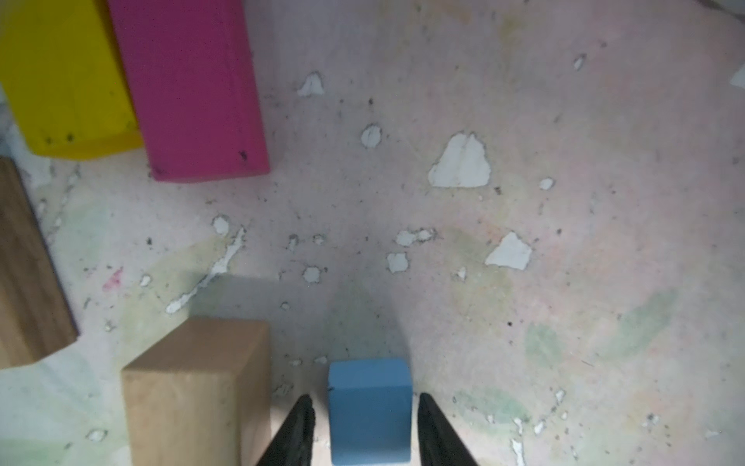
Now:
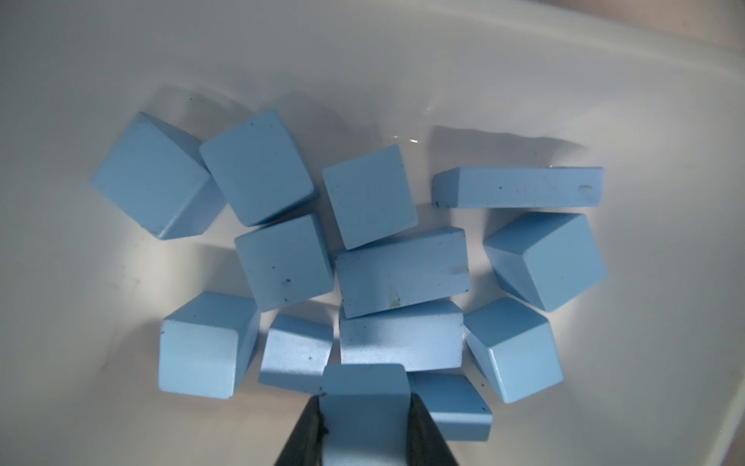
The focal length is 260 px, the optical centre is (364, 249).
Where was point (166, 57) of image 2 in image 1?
out of view
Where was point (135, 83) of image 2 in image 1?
out of view
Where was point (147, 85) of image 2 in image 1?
out of view
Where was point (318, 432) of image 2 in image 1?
on the gripper
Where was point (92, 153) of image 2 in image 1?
out of view
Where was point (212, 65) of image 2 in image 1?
out of view
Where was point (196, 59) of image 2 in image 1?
out of view
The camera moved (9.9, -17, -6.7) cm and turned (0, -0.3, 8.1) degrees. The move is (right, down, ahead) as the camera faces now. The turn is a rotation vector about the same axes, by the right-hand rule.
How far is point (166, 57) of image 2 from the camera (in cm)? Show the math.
In image 1: out of view, so can't triangulate
Depth ≈ 10.7 cm
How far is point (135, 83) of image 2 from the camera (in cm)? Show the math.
In image 1: out of view, so can't triangulate
Depth ≈ 10.8 cm
